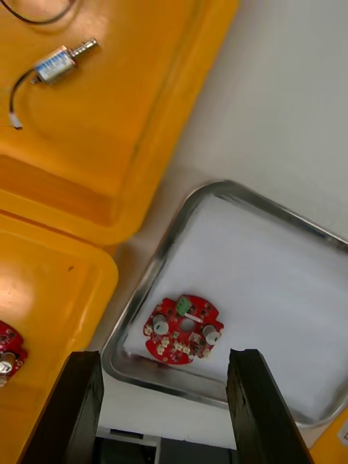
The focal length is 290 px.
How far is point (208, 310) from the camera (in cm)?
33.1
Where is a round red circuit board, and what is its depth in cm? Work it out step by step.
Pixel: (181, 330)
Opposite edges: (162, 361), (202, 298)
Size in the image = sqrt((202 - 162)^2 + (361 - 298)^2) = 75 px
Actual size: about 9.1 cm
Distance = focal length * actual size / size in the image = 290 * 9.1 / 75 = 35.2 cm
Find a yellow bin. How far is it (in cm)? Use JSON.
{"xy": [57, 295], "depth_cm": 30.7}
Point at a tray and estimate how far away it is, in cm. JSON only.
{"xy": [286, 287], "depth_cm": 33.6}
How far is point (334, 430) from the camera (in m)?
0.45
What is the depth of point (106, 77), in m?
0.24
